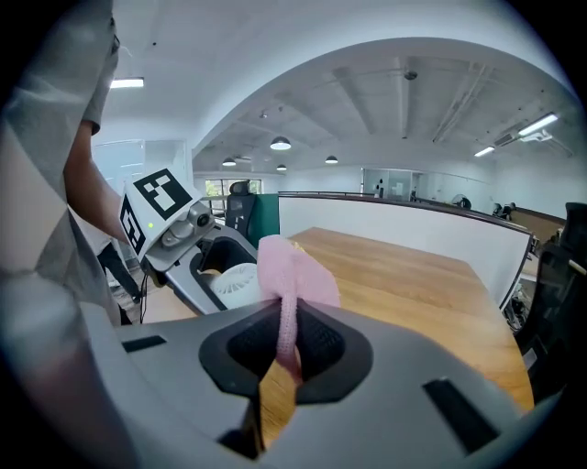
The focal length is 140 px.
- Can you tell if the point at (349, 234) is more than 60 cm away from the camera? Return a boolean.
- true
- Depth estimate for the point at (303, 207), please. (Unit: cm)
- 105.7 cm
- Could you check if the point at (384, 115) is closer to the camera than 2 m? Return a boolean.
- false
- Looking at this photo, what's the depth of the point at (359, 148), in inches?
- 187.0 in
